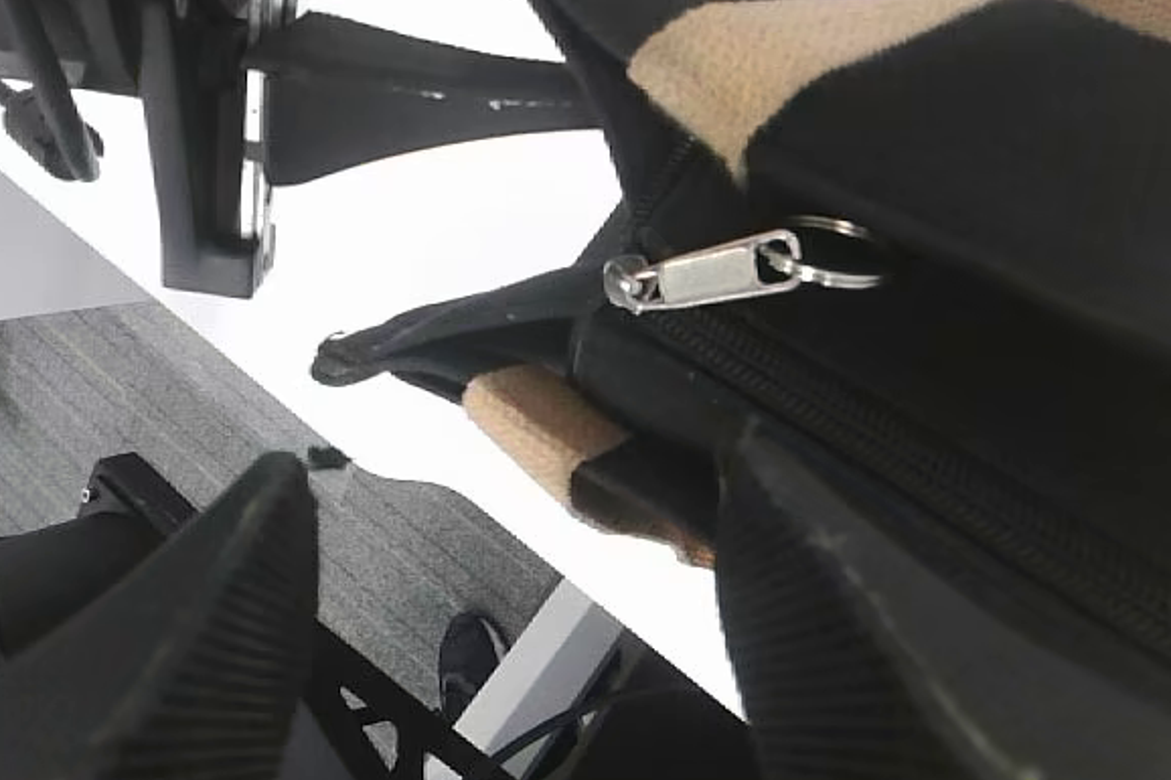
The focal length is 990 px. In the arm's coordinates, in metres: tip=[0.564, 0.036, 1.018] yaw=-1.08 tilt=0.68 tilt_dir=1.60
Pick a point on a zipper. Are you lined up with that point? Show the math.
Zipper: pixel (849, 424)
Spot straight below the gripper: (705, 433)
Offset right in the picture: about 0.022 m
Offset up in the picture: about 0.004 m
Picture right, in the arm's axes = (cos(yaw), sin(yaw)) = (cos(-1.08), sin(-1.08)) = (0.471, -0.882)
Picture up, in the arm's axes = (-sin(yaw), cos(yaw)) = (0.882, 0.471)
Move = offset right * picture right + offset up * picture up = 0.022 * (0.471, -0.882) + 0.004 * (0.882, 0.471) = (0.014, -0.018) m
Target = tip + move = (0.564, 0.036) + (0.014, -0.018) = (0.578, 0.018) m
Distance to move = sqrt(0.014^2 + (-0.018)^2) = 0.023 m
Lined up (within 0.02 m)? 0.023 >= 0.02, so no
